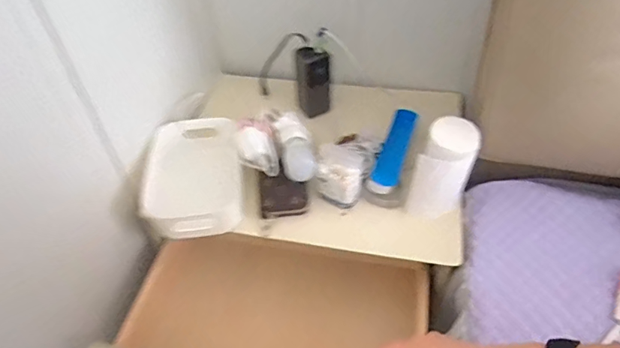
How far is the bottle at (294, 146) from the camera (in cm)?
72.8
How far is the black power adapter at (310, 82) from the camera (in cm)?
83.1
